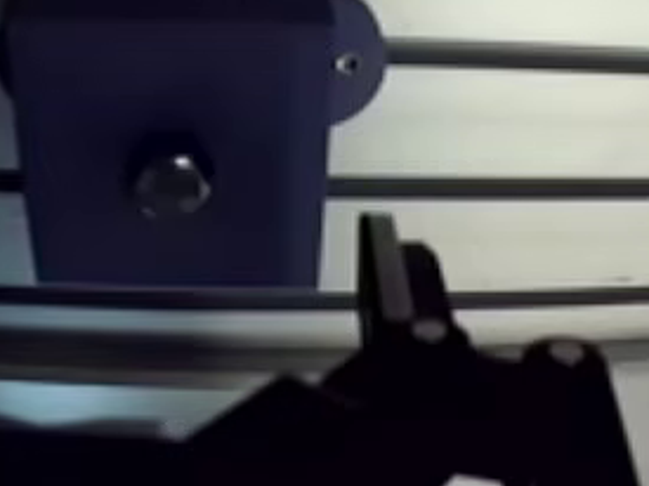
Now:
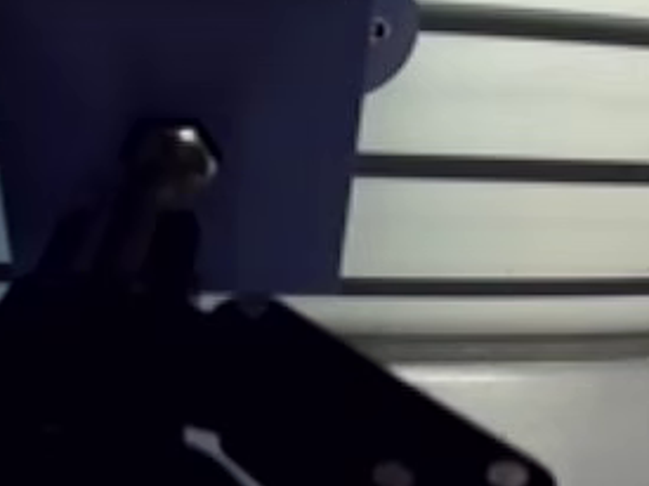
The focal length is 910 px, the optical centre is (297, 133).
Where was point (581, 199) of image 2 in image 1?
[548, 214]
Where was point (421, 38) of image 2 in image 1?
[389, 71]
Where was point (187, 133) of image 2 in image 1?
[182, 160]
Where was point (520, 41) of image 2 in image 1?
[482, 71]
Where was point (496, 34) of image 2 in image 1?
[460, 65]
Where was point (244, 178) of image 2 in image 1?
[232, 199]
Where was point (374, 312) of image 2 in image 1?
[352, 326]
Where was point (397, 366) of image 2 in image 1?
hidden
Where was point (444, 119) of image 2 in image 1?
[418, 143]
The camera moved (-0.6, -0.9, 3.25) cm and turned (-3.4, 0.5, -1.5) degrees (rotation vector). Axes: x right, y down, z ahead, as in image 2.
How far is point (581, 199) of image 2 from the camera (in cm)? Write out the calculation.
In image 1: (548, 214)
Lens distortion: too large to triangulate
Estimated depth ≈ 28.3 cm
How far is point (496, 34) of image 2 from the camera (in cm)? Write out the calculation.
In image 1: (460, 65)
Lens distortion: small
Corrected for the turn = (460, 65) rotated by (3.4, -0.5, 1.5) degrees = (455, 15)
Shift in x = 455 − 496 = -41 px
Pixels from centre = 455 − 297 = 158 px
Depth = (focal length × move right − pixels from centre × move ahead) / shift = (910 × (-0.6) − 158 × 3.25) / (-41) = (-546 − 513.5) / (-41) = -1059.5 / (-41) = 25.8 cm
